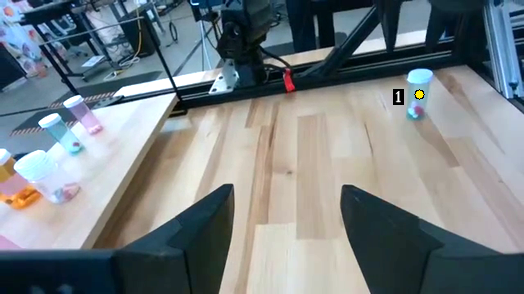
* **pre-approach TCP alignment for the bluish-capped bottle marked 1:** 191 mm to the right and 6 mm up.
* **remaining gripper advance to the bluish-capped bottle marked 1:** 251 mm.
